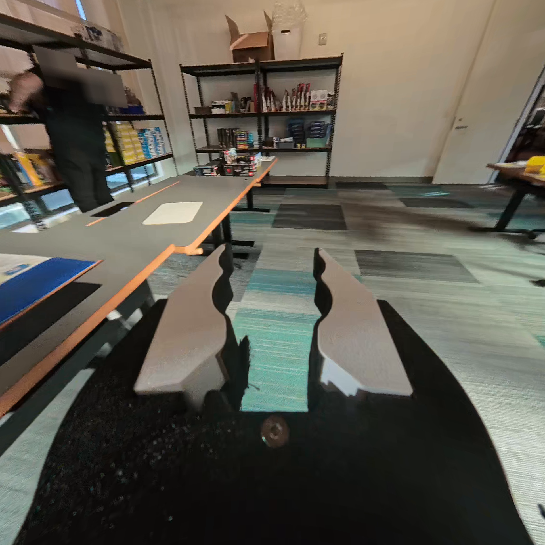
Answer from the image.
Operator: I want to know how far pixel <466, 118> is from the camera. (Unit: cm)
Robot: 367.3 cm
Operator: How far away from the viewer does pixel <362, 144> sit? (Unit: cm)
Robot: 417.8 cm
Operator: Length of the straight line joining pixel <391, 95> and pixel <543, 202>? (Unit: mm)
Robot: 2733 mm
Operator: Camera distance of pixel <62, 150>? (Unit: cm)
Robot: 177.5 cm
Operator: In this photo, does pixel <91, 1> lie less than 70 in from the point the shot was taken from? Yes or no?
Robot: no
